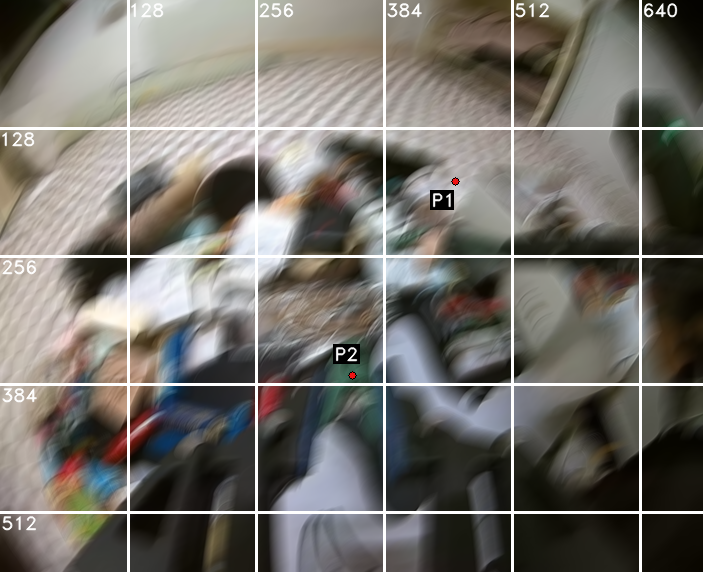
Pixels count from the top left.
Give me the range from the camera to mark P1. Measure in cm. 45.4 centimetres
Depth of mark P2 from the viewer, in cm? 12.2 centimetres
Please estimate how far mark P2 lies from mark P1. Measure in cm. 47.0 centimetres
